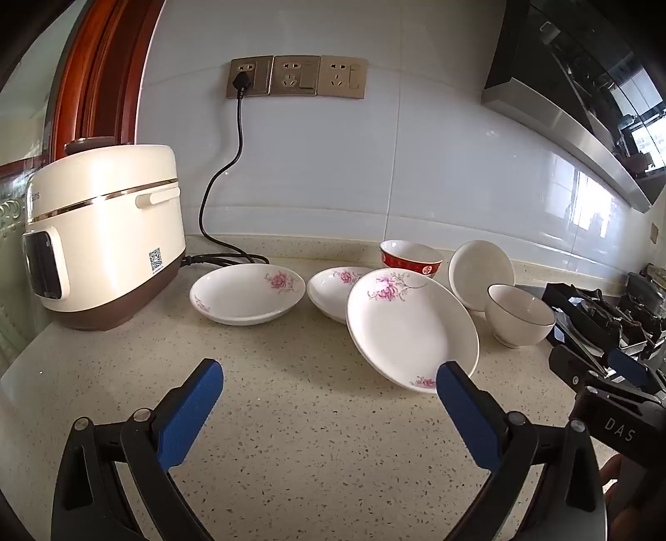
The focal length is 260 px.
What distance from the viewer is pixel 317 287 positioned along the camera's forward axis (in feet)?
1.099

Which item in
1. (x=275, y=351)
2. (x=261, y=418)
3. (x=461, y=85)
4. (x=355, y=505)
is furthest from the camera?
(x=461, y=85)

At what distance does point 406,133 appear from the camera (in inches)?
14.17

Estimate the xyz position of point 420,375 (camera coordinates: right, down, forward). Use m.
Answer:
(0.078, 0.077, 0.201)

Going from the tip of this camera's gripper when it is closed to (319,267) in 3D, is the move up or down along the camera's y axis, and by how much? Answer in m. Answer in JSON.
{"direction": "up", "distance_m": 0.064}

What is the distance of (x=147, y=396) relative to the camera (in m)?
0.153

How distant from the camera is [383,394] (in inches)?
7.50

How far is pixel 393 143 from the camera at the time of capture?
1.209ft

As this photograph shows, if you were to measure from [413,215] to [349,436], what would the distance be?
0.379 metres

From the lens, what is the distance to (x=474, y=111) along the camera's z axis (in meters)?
0.333

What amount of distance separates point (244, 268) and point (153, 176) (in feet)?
0.580

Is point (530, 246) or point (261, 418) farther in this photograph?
point (530, 246)

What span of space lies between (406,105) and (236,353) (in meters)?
0.437

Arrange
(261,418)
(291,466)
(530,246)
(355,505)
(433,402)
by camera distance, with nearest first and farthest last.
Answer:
1. (355,505)
2. (291,466)
3. (261,418)
4. (433,402)
5. (530,246)

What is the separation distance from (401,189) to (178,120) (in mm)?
423

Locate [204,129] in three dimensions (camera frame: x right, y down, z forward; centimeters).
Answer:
(-21.6, -27.1, 34.4)

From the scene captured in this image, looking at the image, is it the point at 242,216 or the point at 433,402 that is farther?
the point at 242,216

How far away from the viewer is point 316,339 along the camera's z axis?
250 millimetres

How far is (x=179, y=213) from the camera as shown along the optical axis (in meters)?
0.305

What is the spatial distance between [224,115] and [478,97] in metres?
0.456

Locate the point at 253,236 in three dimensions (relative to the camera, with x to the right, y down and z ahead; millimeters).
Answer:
(-132, -86, 427)

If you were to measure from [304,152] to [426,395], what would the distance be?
0.379 m

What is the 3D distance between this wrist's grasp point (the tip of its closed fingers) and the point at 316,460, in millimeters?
75

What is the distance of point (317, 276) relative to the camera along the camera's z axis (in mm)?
351

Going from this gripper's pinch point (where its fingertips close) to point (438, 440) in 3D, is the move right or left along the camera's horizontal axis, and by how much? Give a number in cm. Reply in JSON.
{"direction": "right", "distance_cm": 7.8}

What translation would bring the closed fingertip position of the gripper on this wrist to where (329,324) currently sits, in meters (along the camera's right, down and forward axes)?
(0.000, 0.006, 0.145)

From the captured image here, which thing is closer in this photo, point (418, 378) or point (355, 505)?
point (355, 505)
